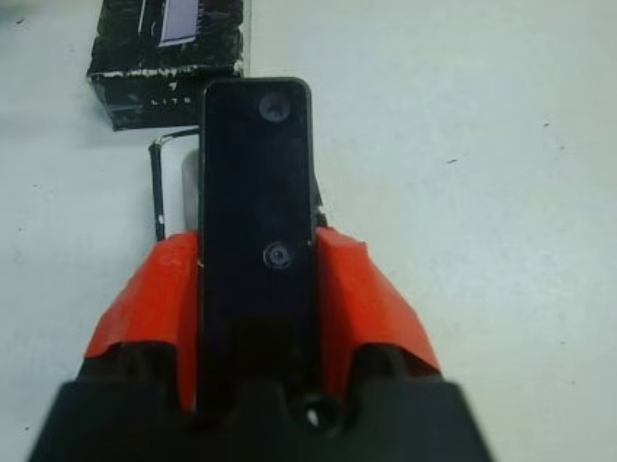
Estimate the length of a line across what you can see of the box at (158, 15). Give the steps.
Actual size ≈ 5.4 cm
Edge pixels: (100, 14), (247, 18)
Size in the image = √((247 - 100)² + (18 - 14)²) = 147 px
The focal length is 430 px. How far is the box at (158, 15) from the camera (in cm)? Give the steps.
Distance from the camera = focal length × actual size / size in the image = 430 × 5.4 / 147 = 15.8 cm
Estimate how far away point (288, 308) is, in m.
0.107
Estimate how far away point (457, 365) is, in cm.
12.5
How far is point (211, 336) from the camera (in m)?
0.108
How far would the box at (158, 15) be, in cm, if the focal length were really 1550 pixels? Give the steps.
Distance from the camera = focal length × actual size / size in the image = 1550 × 5.4 / 147 = 56.9 cm
